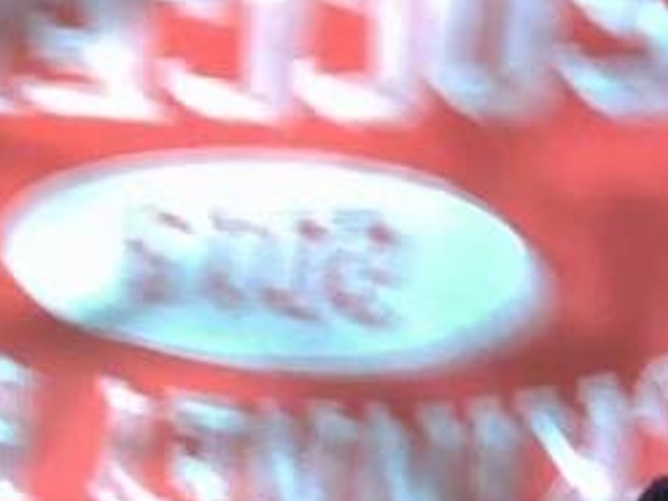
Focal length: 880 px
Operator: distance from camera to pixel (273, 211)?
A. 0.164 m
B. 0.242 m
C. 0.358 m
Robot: B
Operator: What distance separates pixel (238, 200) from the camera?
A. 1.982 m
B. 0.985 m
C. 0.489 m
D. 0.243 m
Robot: D
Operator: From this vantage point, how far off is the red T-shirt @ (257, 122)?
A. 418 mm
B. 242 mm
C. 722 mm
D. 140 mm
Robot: B
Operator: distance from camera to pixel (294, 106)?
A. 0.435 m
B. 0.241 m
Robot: B
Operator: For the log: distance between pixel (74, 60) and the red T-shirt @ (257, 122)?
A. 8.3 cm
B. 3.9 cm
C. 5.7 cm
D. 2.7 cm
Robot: C
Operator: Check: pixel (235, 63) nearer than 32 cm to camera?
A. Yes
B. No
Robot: A
